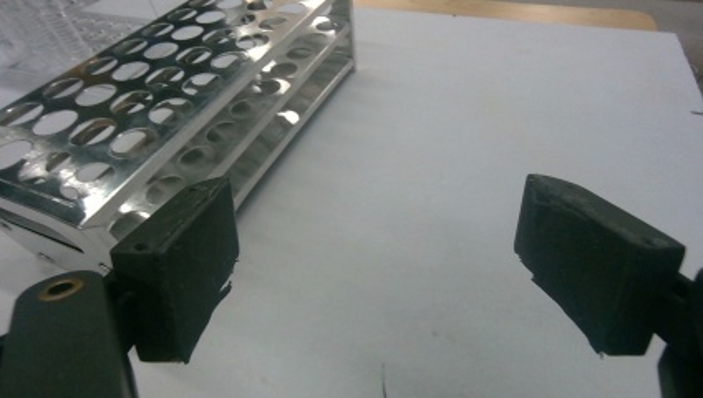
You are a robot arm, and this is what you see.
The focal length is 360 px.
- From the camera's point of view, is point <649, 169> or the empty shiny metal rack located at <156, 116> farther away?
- Point <649, 169>.
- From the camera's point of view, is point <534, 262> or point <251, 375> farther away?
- Point <251, 375>.
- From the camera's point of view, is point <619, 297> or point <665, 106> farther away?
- Point <665, 106>.
